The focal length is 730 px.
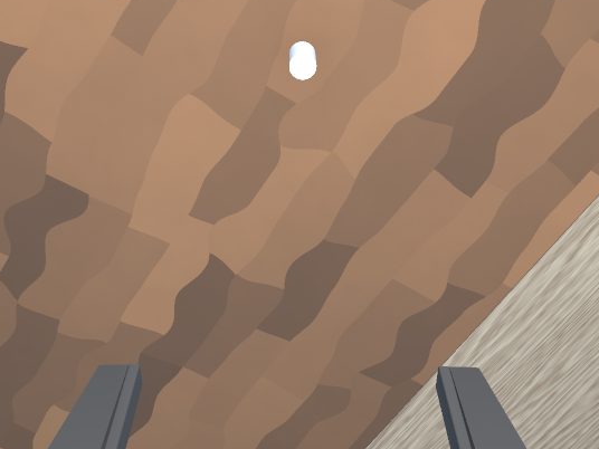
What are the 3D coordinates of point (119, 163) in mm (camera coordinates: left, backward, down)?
(111, -449, -37)

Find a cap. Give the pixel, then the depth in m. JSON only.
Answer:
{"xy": [302, 60], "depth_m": 0.395}

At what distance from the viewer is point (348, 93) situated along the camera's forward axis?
16.84 inches

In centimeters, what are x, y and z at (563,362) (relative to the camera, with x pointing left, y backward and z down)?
(-54.8, -152.7, 28.6)

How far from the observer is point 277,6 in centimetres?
40.2

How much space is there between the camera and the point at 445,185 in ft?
1.51

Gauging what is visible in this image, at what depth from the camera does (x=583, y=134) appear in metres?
0.44

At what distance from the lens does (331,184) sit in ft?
1.50

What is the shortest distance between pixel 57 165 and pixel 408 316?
253 mm

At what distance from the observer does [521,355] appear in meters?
1.52

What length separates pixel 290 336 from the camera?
519 millimetres

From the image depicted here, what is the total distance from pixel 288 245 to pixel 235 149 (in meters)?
0.08

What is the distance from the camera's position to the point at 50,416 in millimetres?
556

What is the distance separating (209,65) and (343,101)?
0.264 feet
